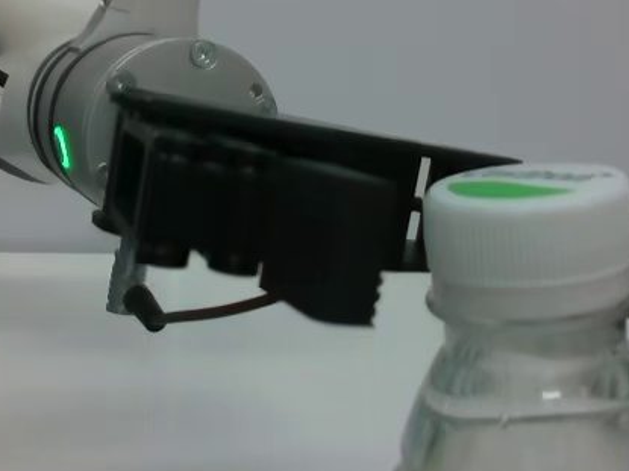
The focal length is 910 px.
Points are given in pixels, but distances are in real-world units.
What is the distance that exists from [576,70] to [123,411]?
1.490 feet

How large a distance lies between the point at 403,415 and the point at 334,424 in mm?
44

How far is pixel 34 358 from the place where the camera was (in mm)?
577

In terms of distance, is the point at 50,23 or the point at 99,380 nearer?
the point at 50,23

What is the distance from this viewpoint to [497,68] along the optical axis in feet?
2.418

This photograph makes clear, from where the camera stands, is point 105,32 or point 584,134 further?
point 584,134

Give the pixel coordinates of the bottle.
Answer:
[543,458]

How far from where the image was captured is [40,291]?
670 mm

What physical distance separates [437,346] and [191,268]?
0.214m

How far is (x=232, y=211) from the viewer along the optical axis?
0.639ft

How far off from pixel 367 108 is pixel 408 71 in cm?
4.3

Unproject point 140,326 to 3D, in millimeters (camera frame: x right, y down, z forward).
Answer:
(-119, 62, 628)

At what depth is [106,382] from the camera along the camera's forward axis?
0.555 metres

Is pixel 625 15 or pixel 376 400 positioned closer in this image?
pixel 376 400

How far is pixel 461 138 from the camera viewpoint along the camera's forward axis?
75.6cm

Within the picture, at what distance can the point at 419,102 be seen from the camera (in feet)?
2.427

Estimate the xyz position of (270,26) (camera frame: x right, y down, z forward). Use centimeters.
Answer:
(-3.4, -16.1, 70.3)

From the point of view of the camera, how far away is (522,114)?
754 mm
